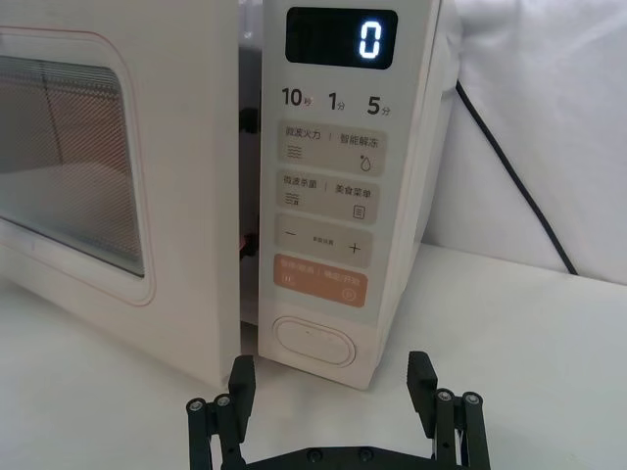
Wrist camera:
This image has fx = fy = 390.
Q: Between the key panel at x=325, y=196 and the oval door button at x=313, y=344, what's the distance? Tell me briefly.
A: The distance is about 102 millimeters.
Q: Is the key panel nearer the camera than the oval door button, or is it the reverse? Tell me briefly.
A: That's the key panel.
Q: real length of the oval door button? Tell me briefly.
A: Approximately 56 millimeters.
